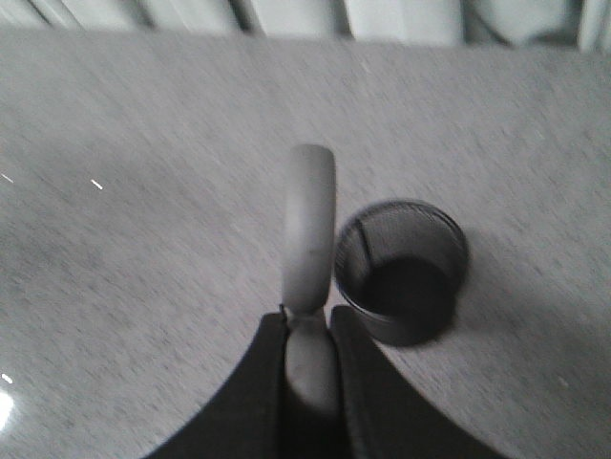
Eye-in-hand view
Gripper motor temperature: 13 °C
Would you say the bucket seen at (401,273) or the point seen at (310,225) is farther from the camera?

Between the bucket seen at (401,273) and the point seen at (310,225), the greater distance from the camera belongs to the bucket.

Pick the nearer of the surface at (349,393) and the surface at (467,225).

Comparing the surface at (349,393) and the surface at (467,225), the smaller distance from the camera belongs to the surface at (349,393).

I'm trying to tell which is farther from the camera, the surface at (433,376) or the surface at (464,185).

Comparing how far the surface at (433,376) and the surface at (464,185) are from the camera, the farther is the surface at (464,185).

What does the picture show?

A gripper's grey finger reaches over a speckled grey surface with a dark, round container on it.

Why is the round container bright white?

It isn't white; it's dark.

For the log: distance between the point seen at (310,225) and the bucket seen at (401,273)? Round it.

The Euclidean distance from the point seen at (310,225) to the bucket seen at (401,273) measures 32 centimetres.

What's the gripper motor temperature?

13 °C

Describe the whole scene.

A grey surface patterned with small pale marks fills most of the view, with a paler, folded-looking backdrop along the top. A dark, open-topped round container stands on the surface, to the right of a grey gripper finger. A bright spot shows at the lower left edge.

